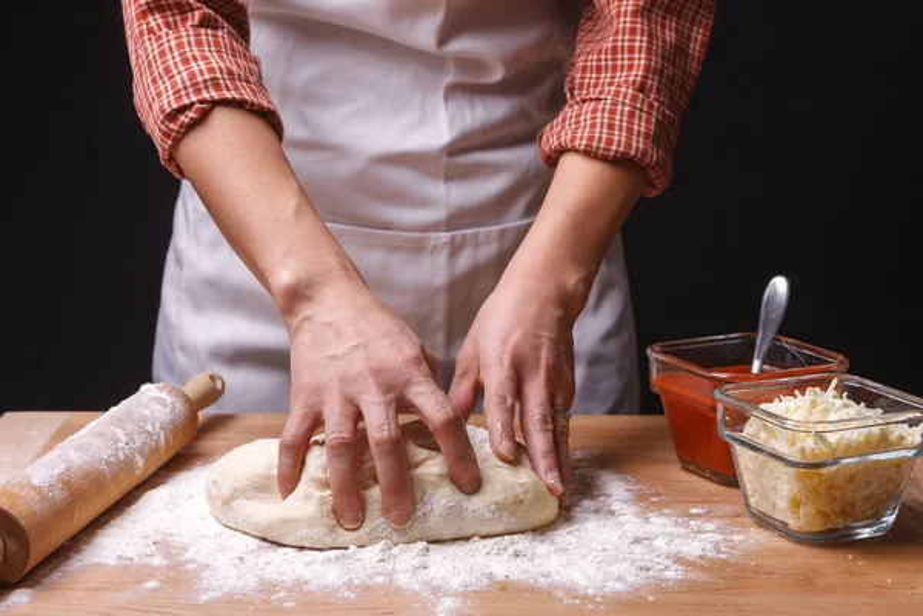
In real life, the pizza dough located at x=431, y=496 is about 22.9 centimeters long.
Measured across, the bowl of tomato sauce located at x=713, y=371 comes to 11.1 centimeters.
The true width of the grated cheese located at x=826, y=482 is 11.2 centimeters.
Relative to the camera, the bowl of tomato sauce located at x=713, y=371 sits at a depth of 117.1 centimeters.
